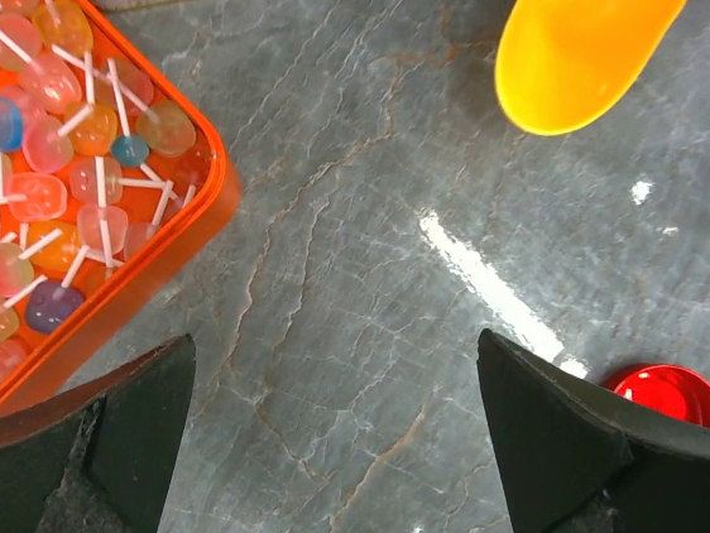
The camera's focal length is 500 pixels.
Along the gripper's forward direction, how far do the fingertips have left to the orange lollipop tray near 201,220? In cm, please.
Roughly 5.4 centimeters.
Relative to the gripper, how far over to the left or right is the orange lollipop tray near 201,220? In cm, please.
Left: 5.0 centimeters.
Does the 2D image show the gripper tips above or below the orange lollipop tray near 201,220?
Below.
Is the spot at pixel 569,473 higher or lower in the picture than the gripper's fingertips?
Lower.
